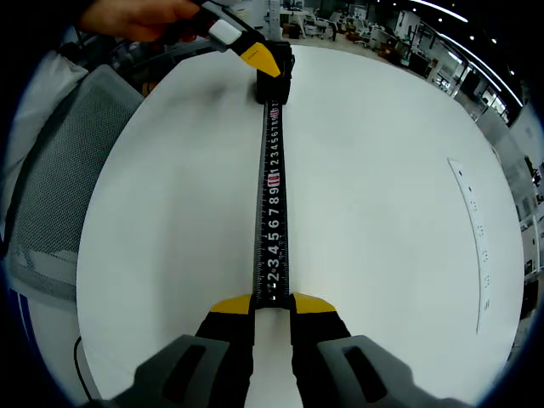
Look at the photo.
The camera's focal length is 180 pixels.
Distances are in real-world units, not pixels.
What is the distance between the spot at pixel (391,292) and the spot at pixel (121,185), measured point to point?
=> about 325mm
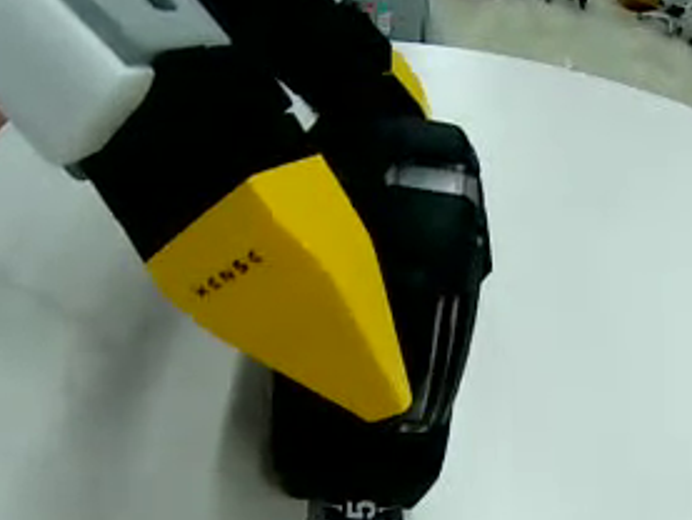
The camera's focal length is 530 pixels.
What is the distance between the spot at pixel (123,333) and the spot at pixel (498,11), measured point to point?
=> about 3829mm
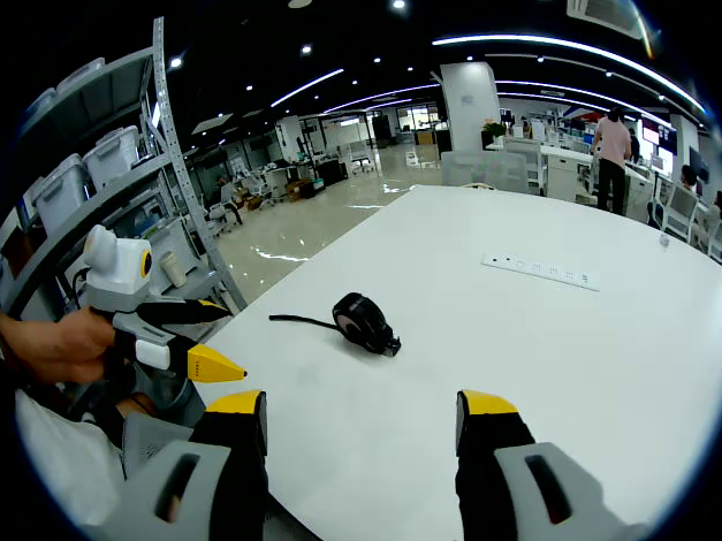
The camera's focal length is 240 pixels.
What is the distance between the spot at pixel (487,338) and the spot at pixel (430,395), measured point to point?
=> about 132mm
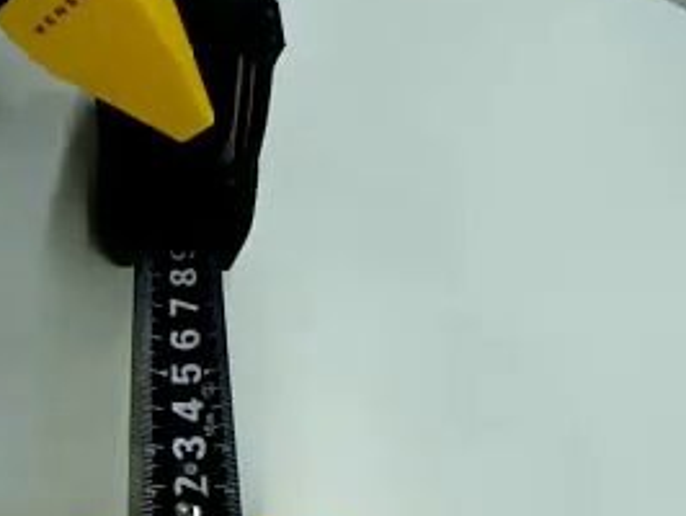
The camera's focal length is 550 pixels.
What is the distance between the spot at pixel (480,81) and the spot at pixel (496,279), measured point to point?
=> about 121mm
